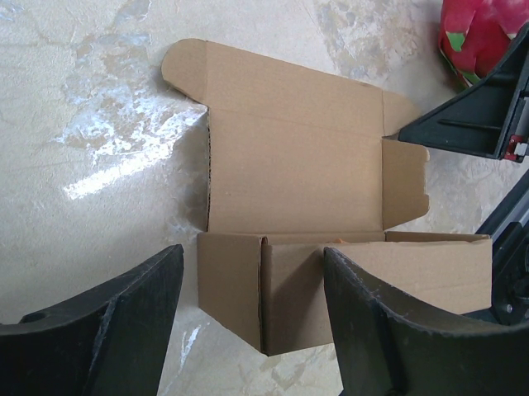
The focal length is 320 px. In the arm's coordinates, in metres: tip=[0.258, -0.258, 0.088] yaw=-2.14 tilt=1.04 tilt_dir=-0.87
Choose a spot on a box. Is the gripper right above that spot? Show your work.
Box: at (307, 175)
Spot straight below the gripper: (252, 253)
Gap right in the picture ≈ 0.086 m
Gap up in the picture ≈ 0.060 m
Picture right, in the arm's axes = (cos(yaw), sin(yaw)) = (cos(-2.14), sin(-2.14)) = (-0.539, -0.842)
Picture up, in the arm's axes = (-sin(yaw), cos(yaw)) = (0.842, -0.539)
Move = gap right · picture right + gap up · picture up = 0.086 · (-0.539, -0.842) + 0.060 · (0.842, -0.539) = (0.004, -0.105) m
New position = tip + move = (0.258, -0.258) + (0.004, -0.105) = (0.262, -0.363) m
Length of the move = √(0.004² + (-0.105)²) = 0.105 m
Lined up (within 0.02 m)? 0.105 ≥ 0.02, so no
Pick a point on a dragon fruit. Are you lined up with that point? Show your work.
Dragon fruit: at (478, 28)
Spot straight below the gripper: (252, 253)
Gap right in the picture ≈ 0.251 m
Gap up in the picture ≈ 0.212 m
Picture right, in the arm's axes = (cos(yaw), sin(yaw)) = (cos(-2.14), sin(-2.14)) = (-0.539, -0.842)
Picture up, in the arm's axes = (-sin(yaw), cos(yaw)) = (0.842, -0.539)
Move = gap right · picture right + gap up · picture up = 0.251 · (-0.539, -0.842) + 0.212 · (0.842, -0.539) = (0.043, -0.326) m
New position = tip + move = (0.258, -0.258) + (0.043, -0.326) = (0.301, -0.584) m
Length of the move = √(0.043² + (-0.326)²) = 0.329 m
Lined up (within 0.02 m)? 0.329 ≥ 0.02, so no
